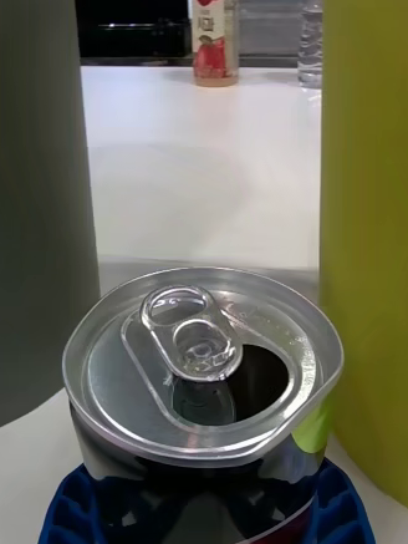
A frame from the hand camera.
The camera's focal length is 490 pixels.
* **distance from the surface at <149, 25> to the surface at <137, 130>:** 330.3 cm
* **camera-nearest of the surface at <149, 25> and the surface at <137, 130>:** The surface at <137, 130>
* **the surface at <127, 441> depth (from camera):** 9.3 cm
